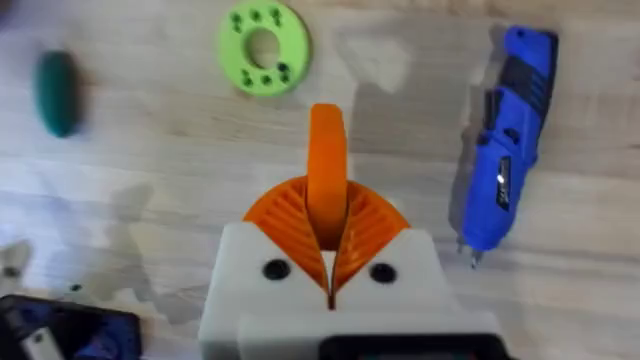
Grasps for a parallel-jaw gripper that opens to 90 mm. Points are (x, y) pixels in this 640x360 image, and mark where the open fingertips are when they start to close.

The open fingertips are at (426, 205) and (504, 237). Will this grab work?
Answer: No

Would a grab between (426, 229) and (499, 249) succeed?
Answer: No

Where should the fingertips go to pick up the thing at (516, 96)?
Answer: [[463, 139], [544, 147]]

